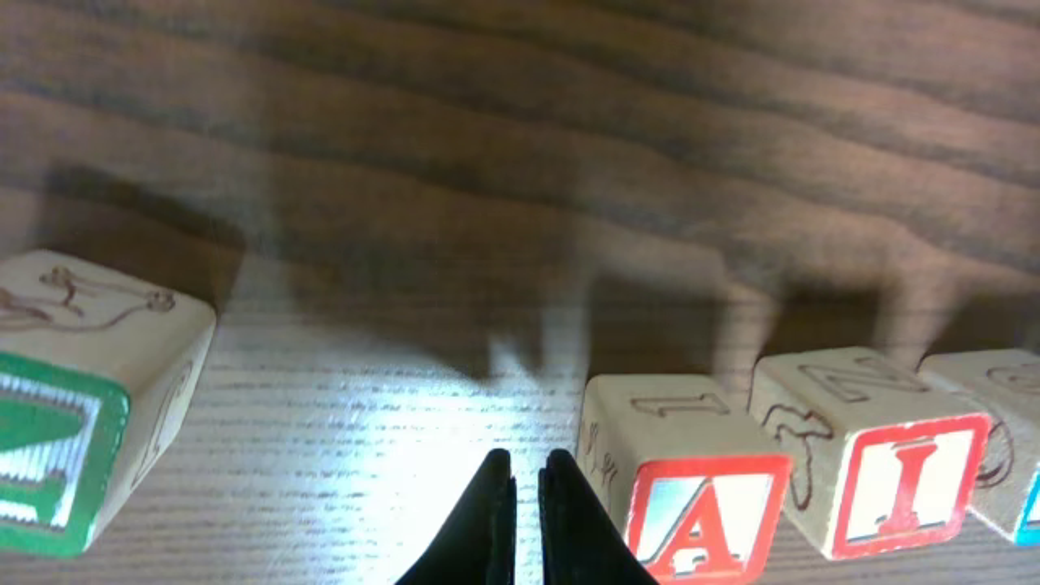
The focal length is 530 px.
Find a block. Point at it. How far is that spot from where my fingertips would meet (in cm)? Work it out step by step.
Where the fingertips would meet: pixel (518, 479), depth ≈ 9.5 cm
Block: pixel (106, 335), depth ≈ 7.5 cm
Ahead = object depth − fingertip depth = 7.5 − 9.5 = -2.0 cm
Right of the fingertips ≈ -5.9 cm
Down from the fingertips ≈ -2.8 cm
Straight-line distance = √(ahead² + right² + down²) = √((-2.0)² + (-5.9)² + (-2.8)²) = 6.8 cm
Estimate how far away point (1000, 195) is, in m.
0.117
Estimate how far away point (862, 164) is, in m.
0.109
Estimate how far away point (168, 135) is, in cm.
8.6
